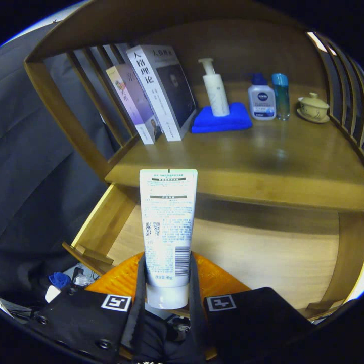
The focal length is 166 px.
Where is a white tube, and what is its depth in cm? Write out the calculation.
Position in the image: (167, 222)
Edges: (143, 239), (191, 239)
Apparent size = 191 − 143 = 48 px
Actual size ≈ 3.3 cm
Distance from the camera = focal length × actual size / apparent size = 166 × 3.3 / 48 = 11.4 cm
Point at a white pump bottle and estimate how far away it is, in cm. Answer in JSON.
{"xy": [215, 88], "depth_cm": 29.7}
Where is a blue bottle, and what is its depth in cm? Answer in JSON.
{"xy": [280, 95], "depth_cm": 24.4}
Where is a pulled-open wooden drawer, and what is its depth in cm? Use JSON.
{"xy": [263, 253], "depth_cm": 23.2}
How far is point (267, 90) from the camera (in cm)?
24.5
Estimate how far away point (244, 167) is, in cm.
24.3
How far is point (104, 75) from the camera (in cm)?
27.4
